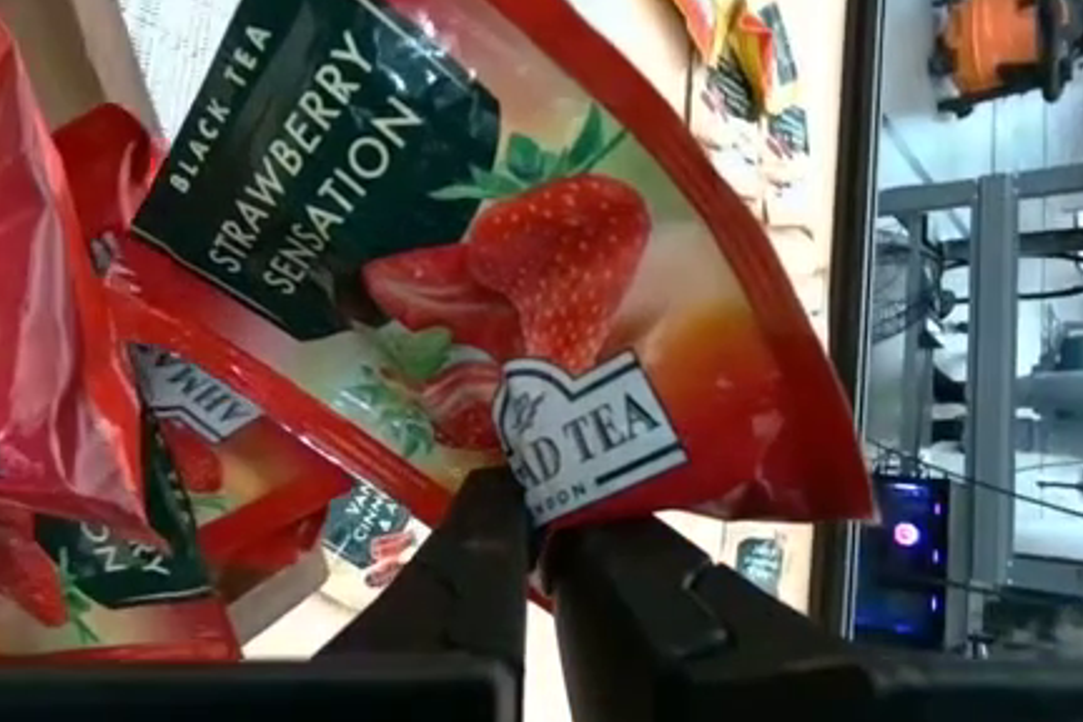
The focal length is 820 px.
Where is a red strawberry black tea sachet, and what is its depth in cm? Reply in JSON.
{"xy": [447, 251], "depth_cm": 9.2}
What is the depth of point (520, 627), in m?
0.064
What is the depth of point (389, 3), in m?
0.083
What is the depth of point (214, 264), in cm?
10.0
